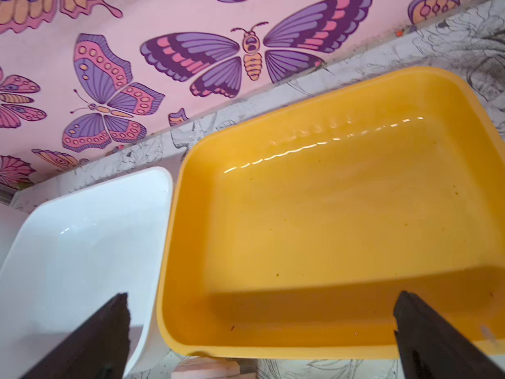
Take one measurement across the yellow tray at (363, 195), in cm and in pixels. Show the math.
True size ≈ 25.1 cm
Edge pixels: (355, 85), (368, 358)
Apparent size = √((368 - 355)² + (358 - 85)²) = 273 px
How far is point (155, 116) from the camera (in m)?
0.591
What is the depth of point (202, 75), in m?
0.515
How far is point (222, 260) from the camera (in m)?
0.373
